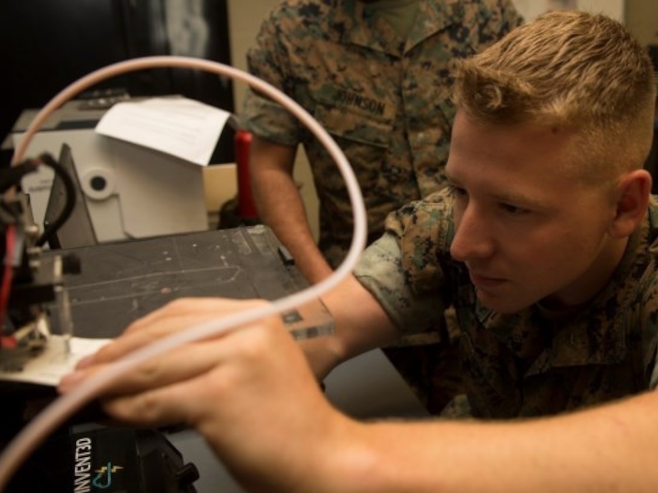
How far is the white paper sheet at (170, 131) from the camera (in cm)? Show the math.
Endpoints: (109, 109), (217, 142)
True span ≈ 23.2 cm
Span in pixels = sqrt((217 - 109)^2 + (142 - 109)^2) = 113 px
Focal length ≈ 700 px
Distance = focal length * true span / span in pixels = 700 * 23.2 / 113 = 143.7 cm
